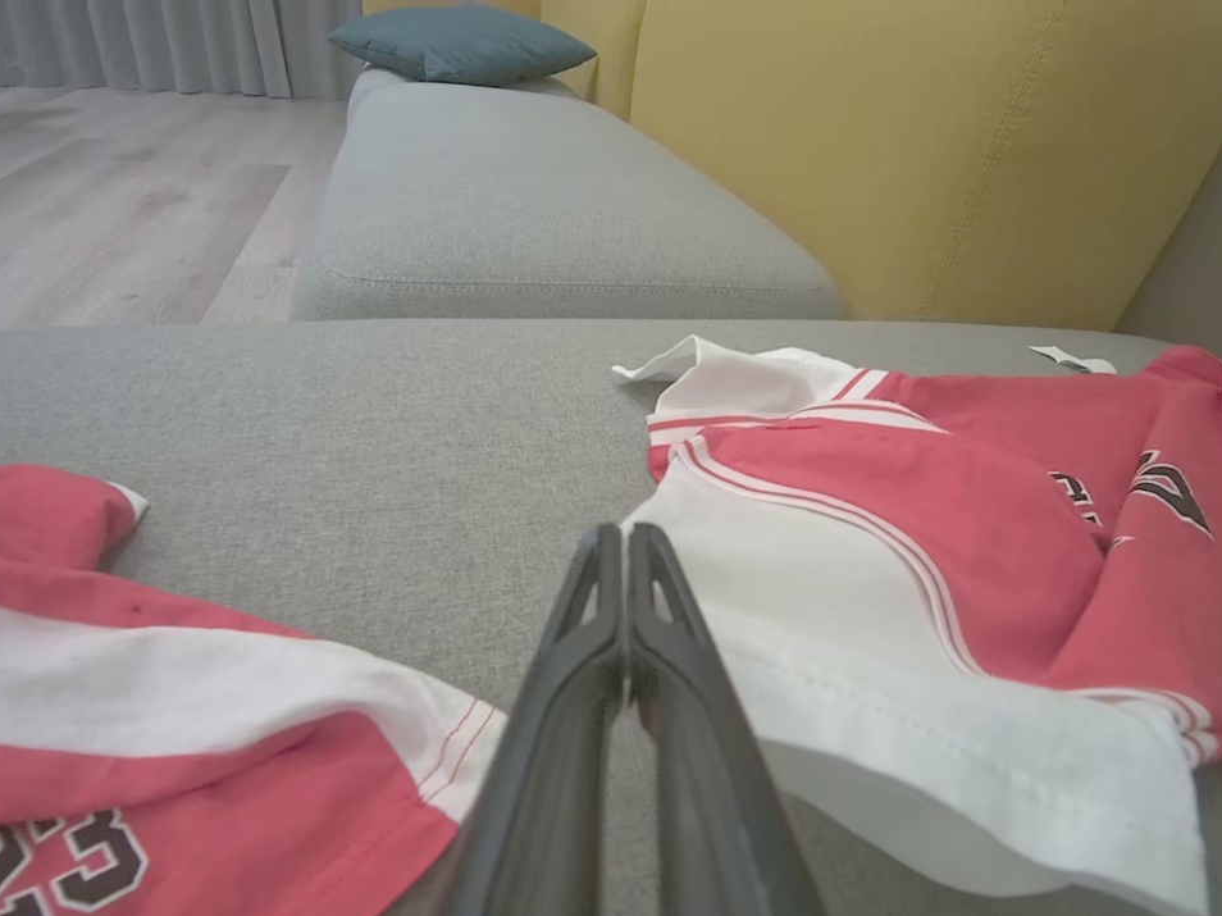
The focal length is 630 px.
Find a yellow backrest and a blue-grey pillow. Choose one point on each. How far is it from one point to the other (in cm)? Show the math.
Yellow backrest: pixel (966, 139), depth ≈ 56.5 cm
Blue-grey pillow: pixel (483, 46), depth ≈ 138.5 cm
Gap in the image plane ≈ 92.4 cm
Depth gap = 138.5 − 56.5 = 82.0 cm
Total distance = √(gap in the image plane² + depth gap²) = √(92.4² + 82.0²) = 123.5 cm
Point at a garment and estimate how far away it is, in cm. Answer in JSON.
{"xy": [101, 753], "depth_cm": 13.9}
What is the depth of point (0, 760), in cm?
12.9
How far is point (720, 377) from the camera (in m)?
0.271
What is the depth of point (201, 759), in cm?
14.3
